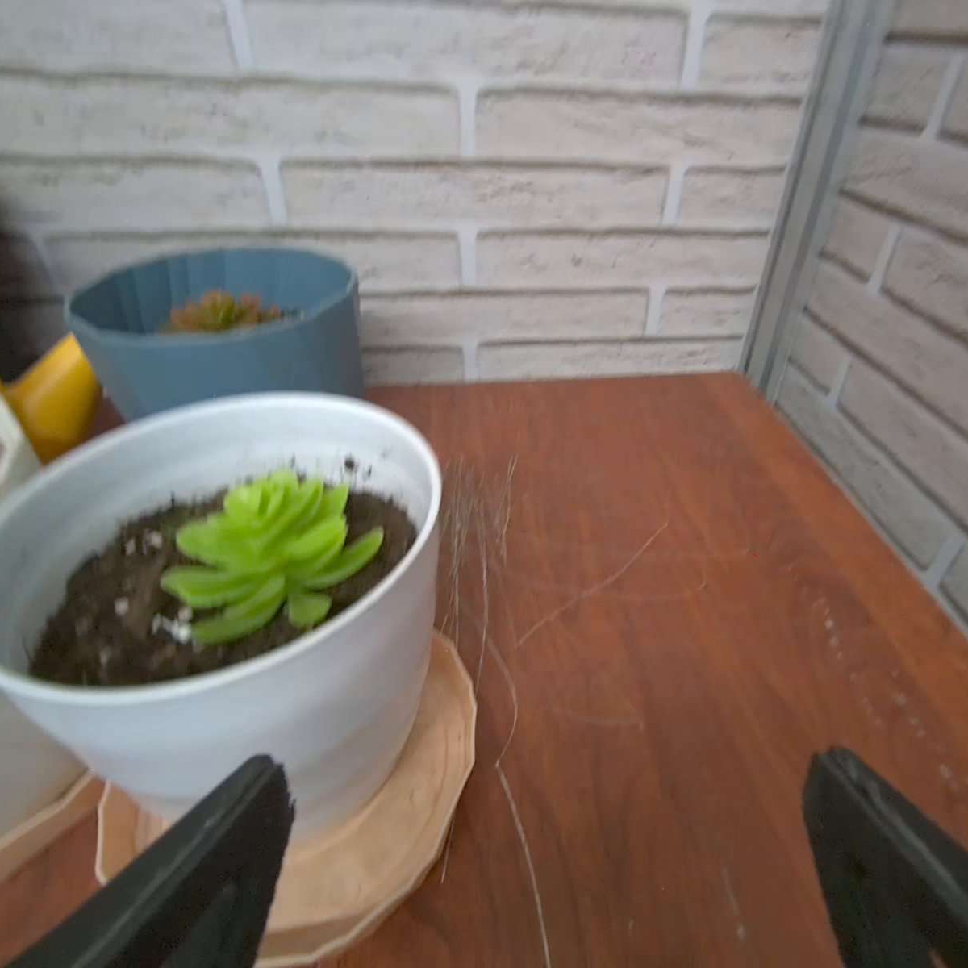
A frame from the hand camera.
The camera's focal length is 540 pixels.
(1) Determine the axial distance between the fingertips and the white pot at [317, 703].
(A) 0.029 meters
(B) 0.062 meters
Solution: A
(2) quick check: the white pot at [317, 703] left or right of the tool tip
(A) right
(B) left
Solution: B
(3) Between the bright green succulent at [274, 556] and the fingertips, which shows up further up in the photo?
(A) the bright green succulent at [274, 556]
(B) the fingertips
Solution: A
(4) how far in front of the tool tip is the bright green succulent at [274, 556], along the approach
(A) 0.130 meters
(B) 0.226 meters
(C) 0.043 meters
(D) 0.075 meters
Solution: D
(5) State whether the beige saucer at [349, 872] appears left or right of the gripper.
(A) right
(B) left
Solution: B
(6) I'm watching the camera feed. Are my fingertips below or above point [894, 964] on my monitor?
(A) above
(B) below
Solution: A
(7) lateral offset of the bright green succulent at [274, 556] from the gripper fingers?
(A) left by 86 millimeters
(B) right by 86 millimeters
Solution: A
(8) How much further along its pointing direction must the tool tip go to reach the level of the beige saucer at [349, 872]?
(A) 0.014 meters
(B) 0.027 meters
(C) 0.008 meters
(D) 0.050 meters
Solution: D
